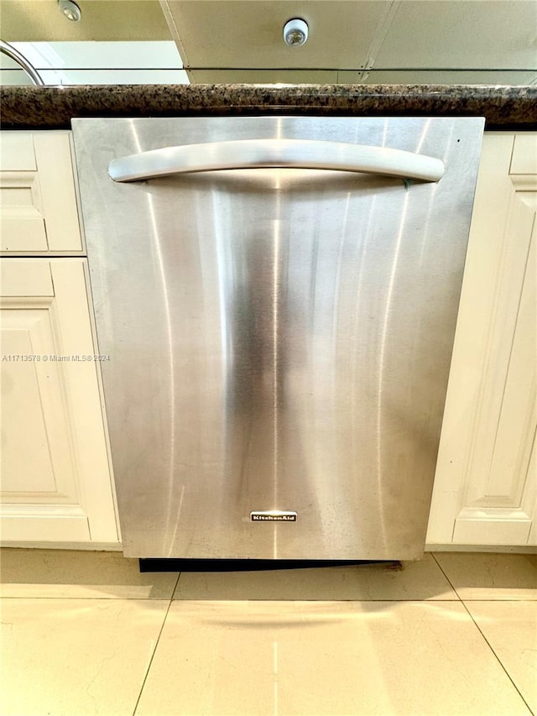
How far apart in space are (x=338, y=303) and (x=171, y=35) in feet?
4.22

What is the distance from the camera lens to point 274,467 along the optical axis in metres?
0.58

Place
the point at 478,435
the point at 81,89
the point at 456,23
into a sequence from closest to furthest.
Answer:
the point at 81,89 → the point at 478,435 → the point at 456,23

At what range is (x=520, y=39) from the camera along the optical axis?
1085 millimetres

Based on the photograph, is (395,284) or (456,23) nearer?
(395,284)

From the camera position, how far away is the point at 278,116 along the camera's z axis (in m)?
0.47

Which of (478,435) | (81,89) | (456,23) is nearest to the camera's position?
(81,89)

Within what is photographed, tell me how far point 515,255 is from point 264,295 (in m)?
0.42

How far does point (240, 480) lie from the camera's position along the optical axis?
0.59 meters

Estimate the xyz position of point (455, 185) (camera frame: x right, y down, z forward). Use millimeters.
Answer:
(277, -256, 481)

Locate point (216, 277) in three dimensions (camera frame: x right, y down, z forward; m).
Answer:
(-0.08, -0.13, 0.51)

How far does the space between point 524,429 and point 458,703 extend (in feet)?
1.46

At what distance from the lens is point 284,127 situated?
0.46 metres

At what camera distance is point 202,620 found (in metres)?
0.62

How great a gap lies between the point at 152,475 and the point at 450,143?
71 cm

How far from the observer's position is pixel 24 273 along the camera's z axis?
54 centimetres

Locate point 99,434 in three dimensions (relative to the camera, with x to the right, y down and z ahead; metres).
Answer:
(-0.32, 0.14, 0.61)

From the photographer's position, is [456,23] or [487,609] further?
[456,23]

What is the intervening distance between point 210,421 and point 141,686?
420 millimetres

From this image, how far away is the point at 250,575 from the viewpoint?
72cm

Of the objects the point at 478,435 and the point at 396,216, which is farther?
the point at 478,435

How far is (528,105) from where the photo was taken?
466 millimetres

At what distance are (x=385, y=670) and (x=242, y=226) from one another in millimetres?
749
